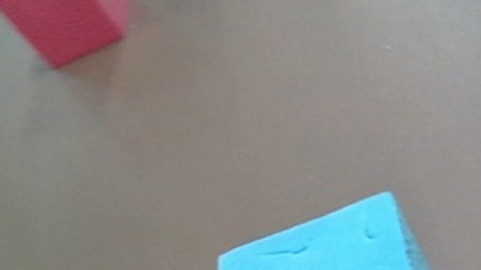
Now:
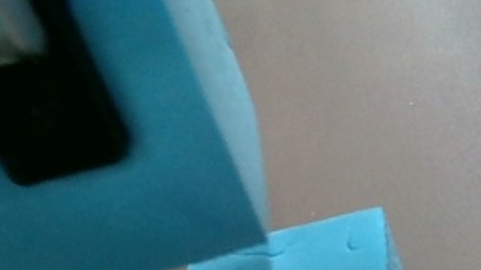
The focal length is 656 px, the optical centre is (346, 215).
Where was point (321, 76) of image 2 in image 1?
[291, 24]
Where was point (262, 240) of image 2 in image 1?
moved
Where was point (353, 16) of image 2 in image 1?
out of view
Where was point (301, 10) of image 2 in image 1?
out of view
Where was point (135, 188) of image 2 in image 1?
moved
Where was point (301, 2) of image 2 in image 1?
out of view
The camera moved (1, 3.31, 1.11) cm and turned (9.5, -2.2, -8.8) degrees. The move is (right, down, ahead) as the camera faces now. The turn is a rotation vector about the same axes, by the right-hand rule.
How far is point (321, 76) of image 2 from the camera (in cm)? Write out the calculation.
Same point in image 1: (291, 24)
Lens distortion: small
Without the rotation = (291, 24) rotated by (-9.5, 2.2, 8.8) degrees = (338, 133)
Disparity in y = 133 - 76 = 57 px
Pixels from centre = 133 - 215 = -82 px
Depth = (focal length × move down - pixels from centre × move ahead) / disparity = (656 × 3.31 - (-82) × 1.11) / 57 = (2171.36 - (-91.02)) / 57 = 2262.38 / 57 = 39.7 cm
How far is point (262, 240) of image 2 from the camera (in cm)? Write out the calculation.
Same point in image 1: it moved, so can't triangulate
Depth ≈ 14.1 cm
